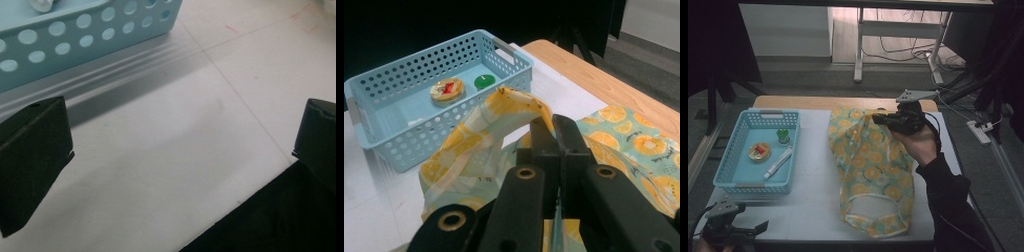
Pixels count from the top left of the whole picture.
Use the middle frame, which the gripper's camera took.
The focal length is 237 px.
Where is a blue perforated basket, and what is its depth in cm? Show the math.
Pixel: (358, 114)
Endpoints: (356, 132), (532, 64)
Apparent size = sqrt((532 - 356)^2 + (132 - 64)^2) = 189 px
Actual size ≈ 28.9 cm
Distance = focal length * actual size / apparent size = 237 * 28.9 / 189 = 36.2 cm
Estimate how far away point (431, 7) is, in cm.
88.5
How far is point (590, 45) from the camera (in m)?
1.494
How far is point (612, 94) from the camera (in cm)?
49.4
